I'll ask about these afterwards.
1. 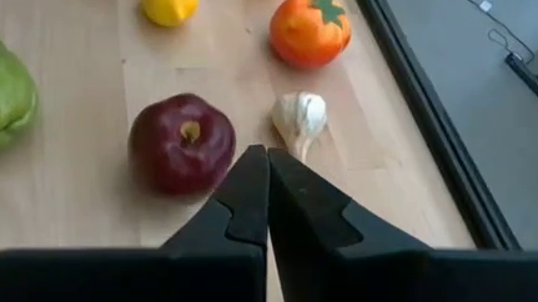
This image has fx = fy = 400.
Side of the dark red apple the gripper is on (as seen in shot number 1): right
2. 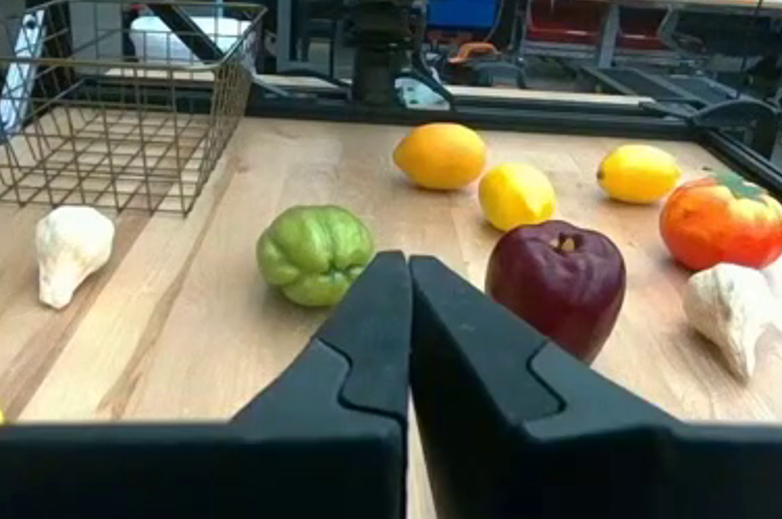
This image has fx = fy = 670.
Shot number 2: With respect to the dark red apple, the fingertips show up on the left side of the frame.
